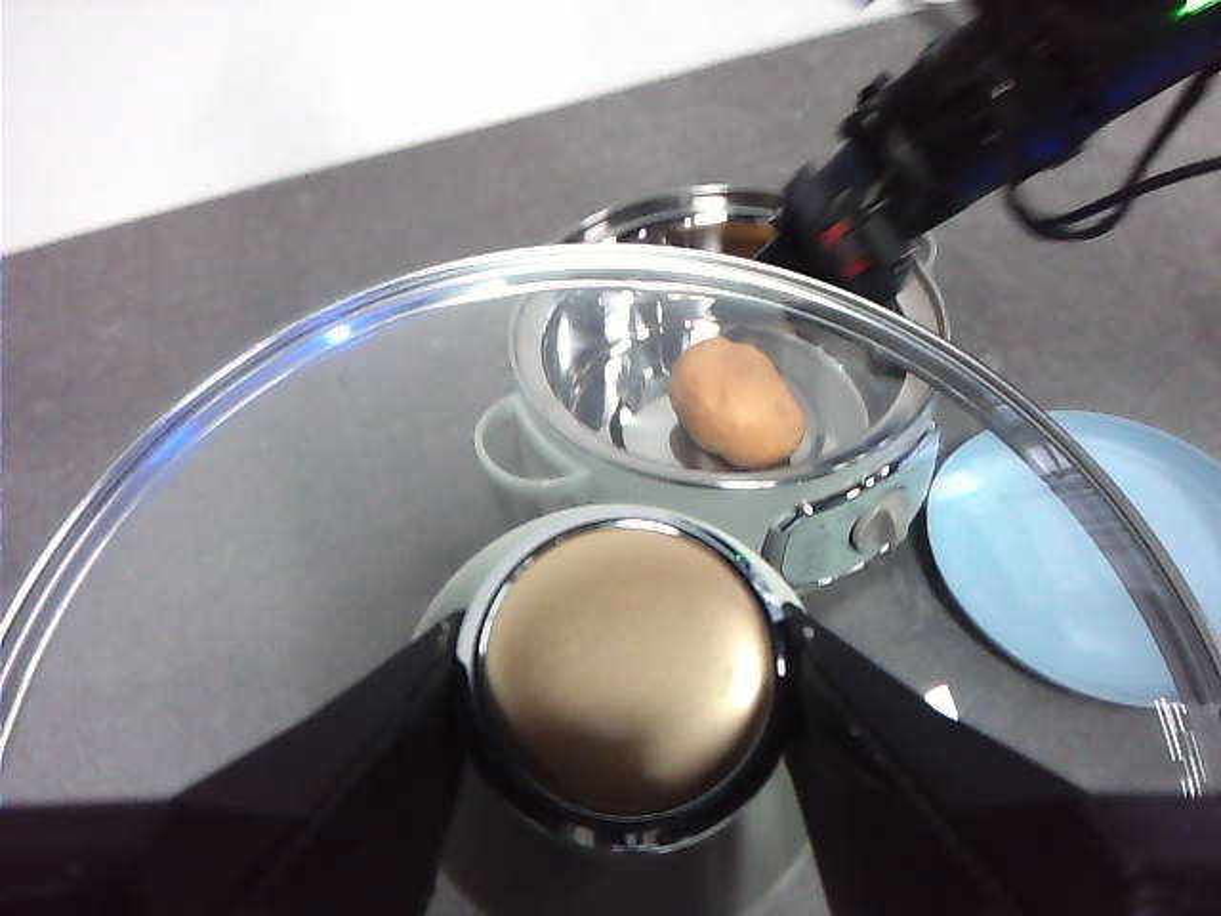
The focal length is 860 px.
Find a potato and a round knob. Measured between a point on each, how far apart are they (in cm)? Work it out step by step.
Potato: at (735, 405), depth ≈ 47.9 cm
Round knob: at (630, 672), depth ≈ 10.4 cm
Offset in the image plane ≈ 8.2 cm
Depth offset = 47.9 - 10.4 = 37.5 cm
Total distance = √(offset in the image plane² + depth offset²) = √(8.2² + 37.5²) = 38.4 cm
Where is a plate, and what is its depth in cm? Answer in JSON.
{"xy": [1019, 562], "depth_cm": 51.5}
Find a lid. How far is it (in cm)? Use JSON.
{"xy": [264, 548], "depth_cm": 55.6}
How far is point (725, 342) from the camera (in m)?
0.507
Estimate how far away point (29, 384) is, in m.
0.670
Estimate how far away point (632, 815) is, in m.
0.098
